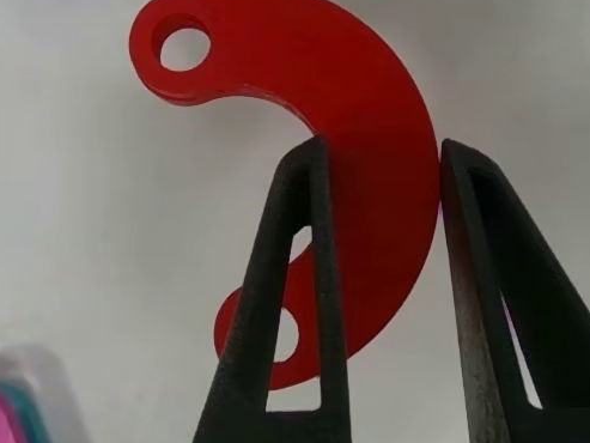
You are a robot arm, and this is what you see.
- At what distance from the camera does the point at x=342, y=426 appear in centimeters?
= 7.9
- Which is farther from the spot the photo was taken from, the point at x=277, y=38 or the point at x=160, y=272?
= point at x=160, y=272
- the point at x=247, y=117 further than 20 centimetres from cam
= no
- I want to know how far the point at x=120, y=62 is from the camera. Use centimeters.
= 16.5
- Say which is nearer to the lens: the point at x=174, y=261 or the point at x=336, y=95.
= point at x=336, y=95
